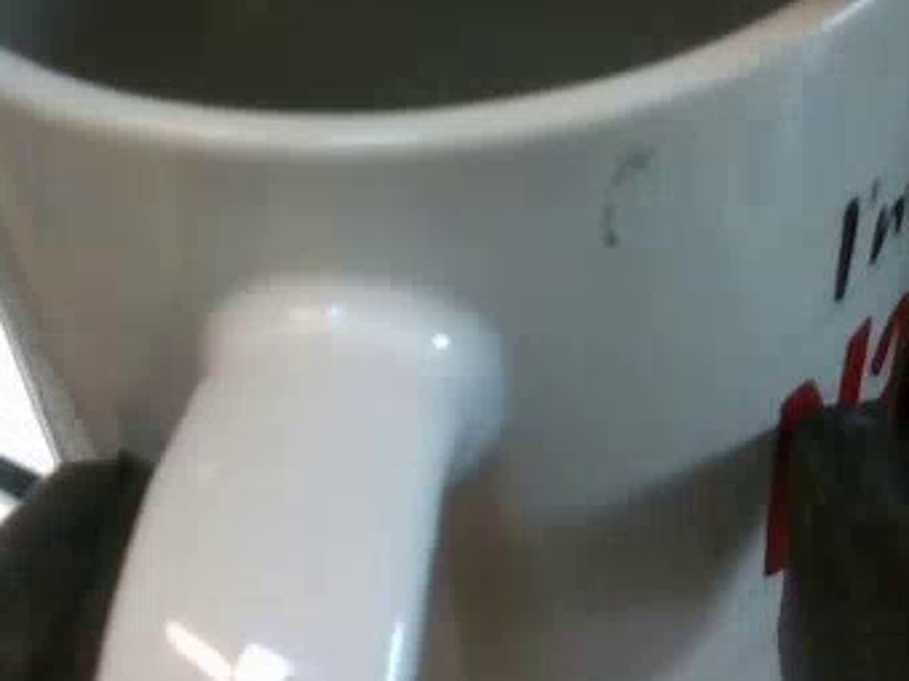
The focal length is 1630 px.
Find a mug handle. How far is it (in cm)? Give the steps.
Pixel: (266, 618)
Endpoints: (139, 519), (424, 591)
Apparent span = sqrt((424 - 139)^2 + (591 - 519)^2) = 294 px
Physical span: about 1.7 cm
Depth = focal length * physical span / apparent span = 1630 * 1.7 / 294 = 9.4 cm
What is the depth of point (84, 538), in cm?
10.7
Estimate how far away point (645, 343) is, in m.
0.111
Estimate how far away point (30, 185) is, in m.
0.107
